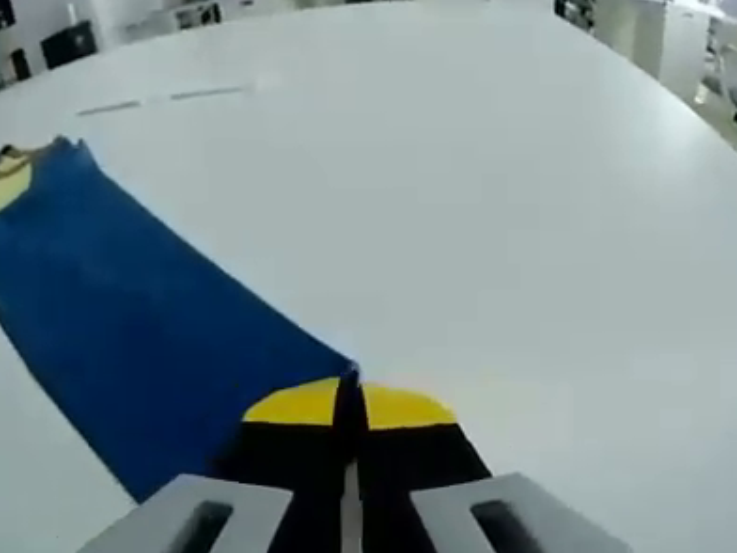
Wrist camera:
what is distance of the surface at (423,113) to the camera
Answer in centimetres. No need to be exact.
27 centimetres.
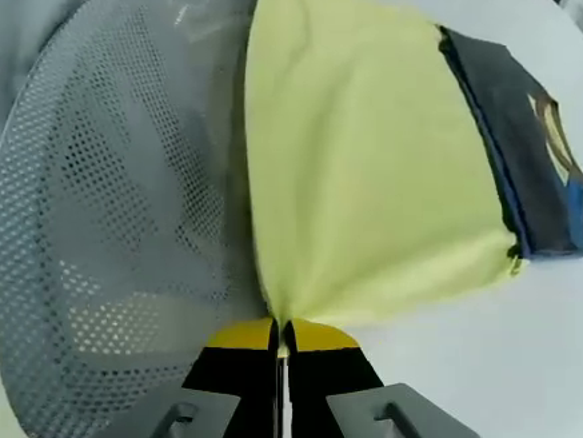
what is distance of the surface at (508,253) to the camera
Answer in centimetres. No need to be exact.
21 centimetres.
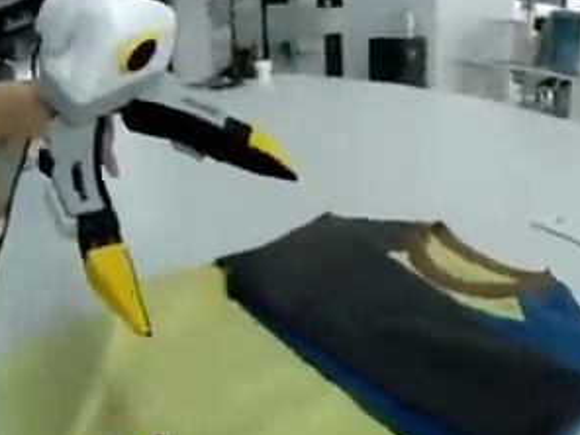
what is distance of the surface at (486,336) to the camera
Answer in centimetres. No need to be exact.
26 centimetres.
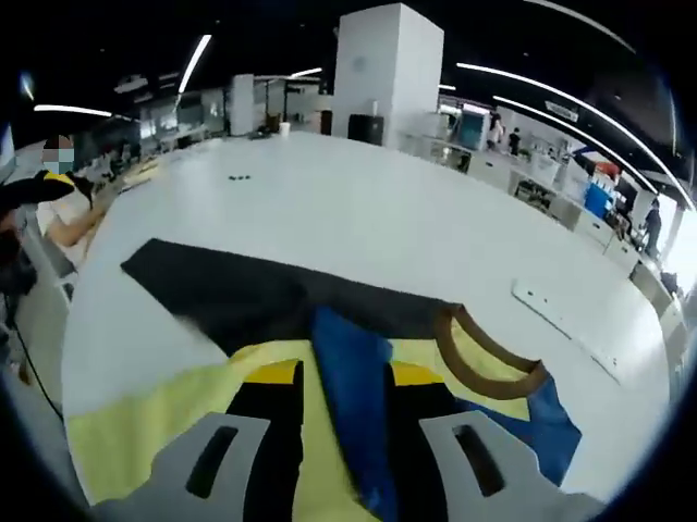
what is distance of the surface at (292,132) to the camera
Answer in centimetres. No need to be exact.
142 centimetres.
